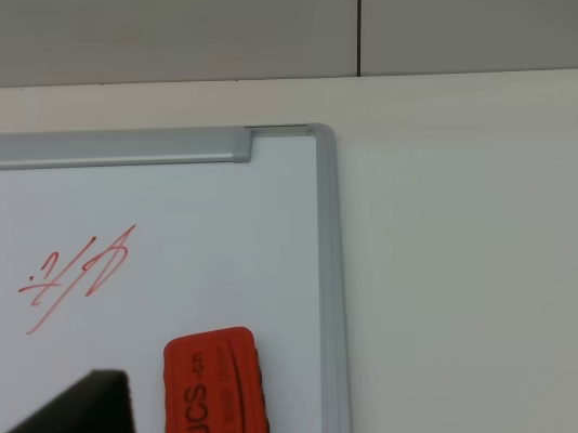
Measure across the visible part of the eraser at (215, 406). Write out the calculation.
Actual size ≈ 5.4 cm
Edges: (166, 408), (264, 406)
Size in pixels = sqrt((264 - 166)^2 + (408 - 406)^2) = 98 px
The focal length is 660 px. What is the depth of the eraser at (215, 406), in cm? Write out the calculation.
Distance = focal length * actual size / size in pixels = 660 * 5.4 / 98 = 36.4 cm
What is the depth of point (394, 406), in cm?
40.4
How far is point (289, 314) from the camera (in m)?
0.447
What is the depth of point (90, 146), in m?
0.553
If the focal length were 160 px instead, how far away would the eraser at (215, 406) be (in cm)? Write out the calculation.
Distance = focal length * actual size / size in pixels = 160 * 5.4 / 98 = 8.8 cm
